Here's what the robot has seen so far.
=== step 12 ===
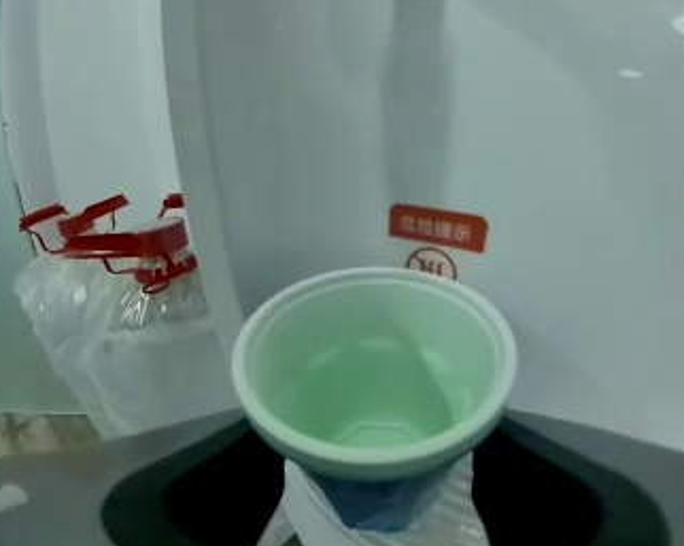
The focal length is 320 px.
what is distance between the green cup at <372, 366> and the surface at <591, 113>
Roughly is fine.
4 inches
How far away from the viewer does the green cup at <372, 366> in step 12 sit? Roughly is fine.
4 inches
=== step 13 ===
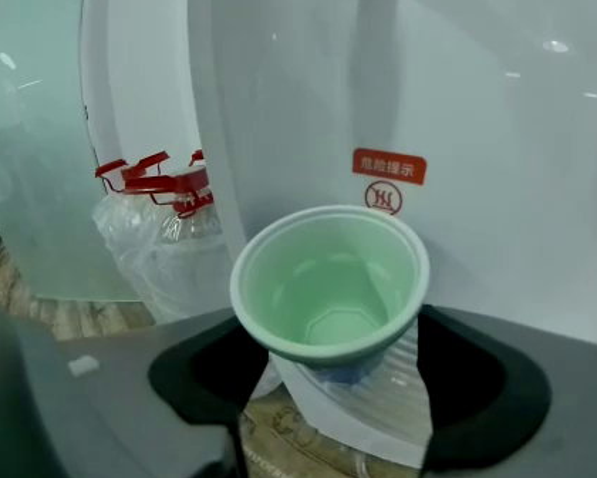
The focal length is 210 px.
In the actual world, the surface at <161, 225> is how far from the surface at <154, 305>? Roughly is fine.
6 inches
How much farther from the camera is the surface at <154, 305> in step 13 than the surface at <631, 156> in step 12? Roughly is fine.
12 inches
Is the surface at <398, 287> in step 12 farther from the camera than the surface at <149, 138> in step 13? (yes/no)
no
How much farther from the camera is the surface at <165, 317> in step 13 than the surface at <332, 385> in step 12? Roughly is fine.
10 inches
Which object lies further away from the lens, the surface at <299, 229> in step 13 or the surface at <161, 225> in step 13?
the surface at <161, 225> in step 13
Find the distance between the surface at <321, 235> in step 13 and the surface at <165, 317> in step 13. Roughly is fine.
15 inches
